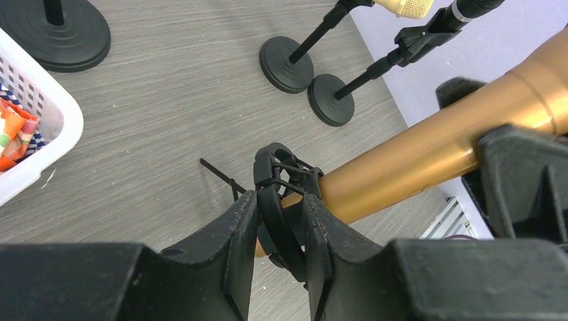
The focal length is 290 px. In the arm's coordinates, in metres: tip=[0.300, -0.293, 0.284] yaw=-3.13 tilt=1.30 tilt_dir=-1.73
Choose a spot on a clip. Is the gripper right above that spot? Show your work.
Clip: at (278, 175)
Spot straight below the gripper: (279, 196)
Offset right in the image ~ 0.001 m
Offset up in the image ~ 0.013 m
Image right, in the arm's axes = (cos(yaw), sin(yaw)) = (cos(-3.13), sin(-3.13)) = (-1.000, -0.012)
Image up, in the arm's axes = (-sin(yaw), cos(yaw)) = (0.012, -1.000)
Move = offset right * image right + offset up * image up = 0.001 * (-1.000, -0.012) + 0.013 * (0.012, -1.000) = (-0.001, -0.013) m
New position = tip + move = (0.300, -0.293) + (-0.001, -0.013) = (0.299, -0.306) m
Distance to move = sqrt((-0.001)**2 + (-0.013)**2) = 0.013 m
Lined up (within 0.02 m)? 0.013 < 0.02, so yes
